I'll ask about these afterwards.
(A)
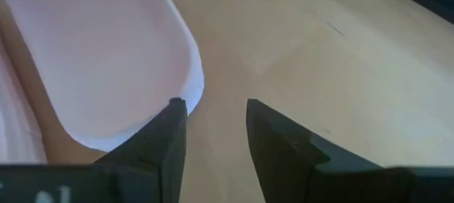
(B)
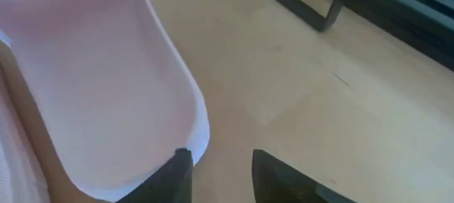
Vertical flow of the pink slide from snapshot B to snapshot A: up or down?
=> up
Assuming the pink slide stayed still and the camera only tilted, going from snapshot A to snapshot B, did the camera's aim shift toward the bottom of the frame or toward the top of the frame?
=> toward the top of the frame
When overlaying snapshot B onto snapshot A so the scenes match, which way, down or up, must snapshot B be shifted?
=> up
